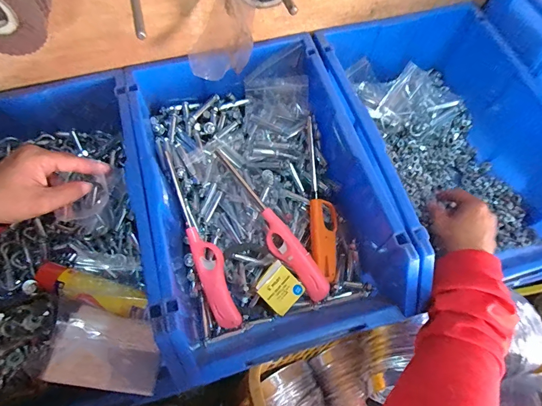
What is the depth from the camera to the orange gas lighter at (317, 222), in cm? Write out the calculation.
Opposite edges: (311, 116), (314, 260)
True size across the view ~ 22.6 cm
Apparent size = sqrt((314 - 311)**2 + (260 - 116)**2) = 144 px
Focal length ~ 340 px
Depth = focal length * true size / apparent size = 340 * 22.6 / 144 = 53.4 cm
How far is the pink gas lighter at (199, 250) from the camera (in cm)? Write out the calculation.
Opposite edges: (168, 151), (227, 329)
True size across the view ~ 27.5 cm
Apparent size = sqrt((227 - 168)**2 + (329 - 151)**2) = 188 px
Depth = focal length * true size / apparent size = 340 * 27.5 / 188 = 49.7 cm
